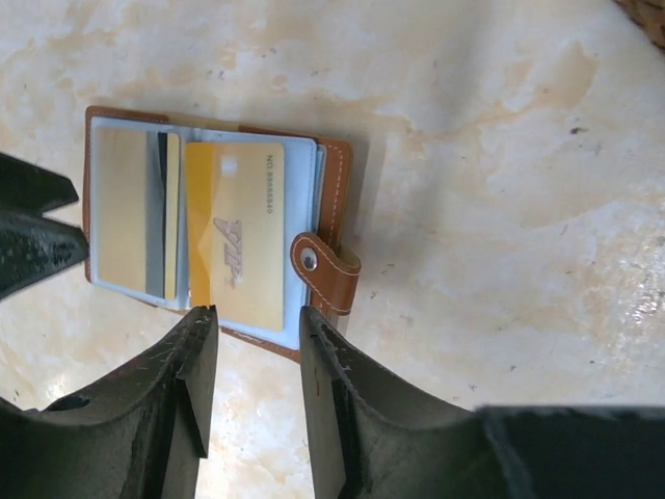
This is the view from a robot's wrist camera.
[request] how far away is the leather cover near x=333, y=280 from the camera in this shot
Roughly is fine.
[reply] That's 0.18 meters.
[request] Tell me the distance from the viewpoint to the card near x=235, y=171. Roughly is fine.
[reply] Its depth is about 0.20 meters.
